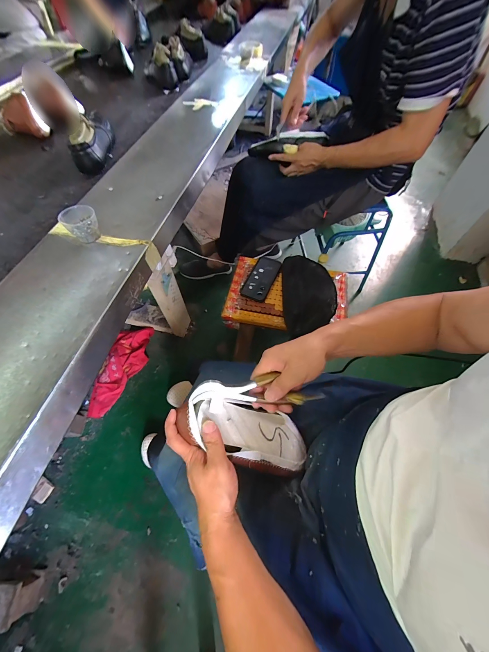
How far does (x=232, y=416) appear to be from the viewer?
38.0cm

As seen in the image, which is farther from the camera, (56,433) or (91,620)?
(91,620)

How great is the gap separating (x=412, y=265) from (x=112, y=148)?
164.1 centimetres

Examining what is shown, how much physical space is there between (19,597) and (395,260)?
6.899 ft

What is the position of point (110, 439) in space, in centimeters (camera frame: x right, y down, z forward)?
(-52.9, 44.7, 96.9)

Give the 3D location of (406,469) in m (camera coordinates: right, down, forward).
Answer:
(0.181, 0.160, 0.274)

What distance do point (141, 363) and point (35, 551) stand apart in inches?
26.79

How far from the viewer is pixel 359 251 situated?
5.051 ft

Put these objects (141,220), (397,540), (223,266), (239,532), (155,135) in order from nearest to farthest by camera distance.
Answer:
(397,540), (239,532), (141,220), (155,135), (223,266)

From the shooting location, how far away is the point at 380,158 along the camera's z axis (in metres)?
0.715

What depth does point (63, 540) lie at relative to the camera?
2.681ft

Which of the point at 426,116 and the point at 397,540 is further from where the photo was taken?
the point at 426,116

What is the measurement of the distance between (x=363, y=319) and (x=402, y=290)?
4.308 ft

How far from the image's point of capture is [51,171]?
2.291 ft

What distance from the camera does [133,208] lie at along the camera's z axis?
567mm

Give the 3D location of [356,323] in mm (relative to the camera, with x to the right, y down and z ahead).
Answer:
(165, -3, 361)

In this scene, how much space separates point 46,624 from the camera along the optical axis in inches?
28.68

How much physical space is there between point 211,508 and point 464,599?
23.1cm

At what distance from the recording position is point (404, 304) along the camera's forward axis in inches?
15.16

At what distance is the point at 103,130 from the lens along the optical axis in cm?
72.4

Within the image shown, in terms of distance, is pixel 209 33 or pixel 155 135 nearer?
pixel 155 135

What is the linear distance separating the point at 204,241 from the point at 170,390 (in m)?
0.856

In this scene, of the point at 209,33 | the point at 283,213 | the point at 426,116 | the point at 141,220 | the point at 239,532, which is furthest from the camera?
the point at 209,33
